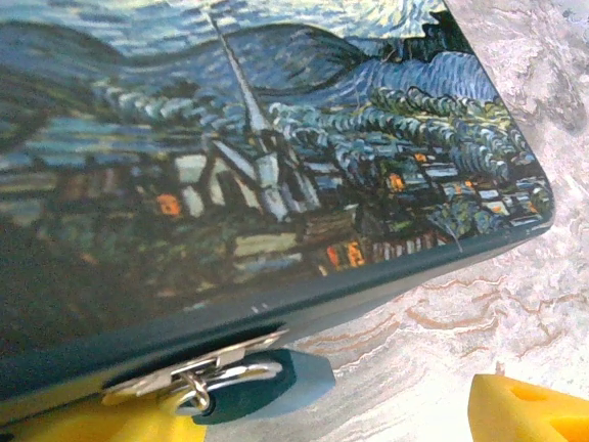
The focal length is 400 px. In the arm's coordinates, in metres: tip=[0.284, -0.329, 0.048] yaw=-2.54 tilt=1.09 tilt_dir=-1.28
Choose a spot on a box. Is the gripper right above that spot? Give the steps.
Box: pixel (307, 153)
Going straight down, the gripper lands at: (284, 415)
Error right in the picture ≈ -0.032 m, after correcting for the viewing angle (in raw pixels, the point is right of the landing spot)
Error up in the picture ≈ 0.023 m
Picture right, in the arm's axes = (cos(yaw), sin(yaw)) = (cos(-2.54), sin(-2.54)) = (-0.824, -0.566)
Picture up, in the arm's axes = (-sin(yaw), cos(yaw)) = (0.566, -0.824)
Move = error right × picture right + error up × picture up = -0.032 × (-0.824, -0.566) + 0.023 × (0.566, -0.824) = (0.039, -0.001) m
New position = tip + move = (0.284, -0.329) + (0.039, -0.001) = (0.323, -0.330) m
Length of the move = √(0.039² + (-0.001)²) = 0.039 m
Lined up (within 0.02 m)? 0.039 ≥ 0.02, so no
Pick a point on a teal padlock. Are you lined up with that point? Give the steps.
Teal padlock: pixel (270, 384)
Going straight down, the gripper lands at: (284, 415)
Error right in the picture ≈ -0.021 m
Error up in the picture ≈ -0.001 m
Picture right, in the arm's axes = (cos(yaw), sin(yaw)) = (cos(-2.54), sin(-2.54)) = (-0.824, -0.566)
Picture up, in the arm's axes = (-sin(yaw), cos(yaw)) = (0.566, -0.824)
Move = error right × picture right + error up × picture up = -0.021 × (-0.824, -0.566) + (-0.001) × (0.566, -0.824) = (0.017, 0.013) m
New position = tip + move = (0.284, -0.329) + (0.017, 0.013) = (0.301, -0.316) m
Length of the move = √(0.017² + 0.013²) = 0.021 m
Lined up (within 0.02 m)? 0.021 ≥ 0.02, so no
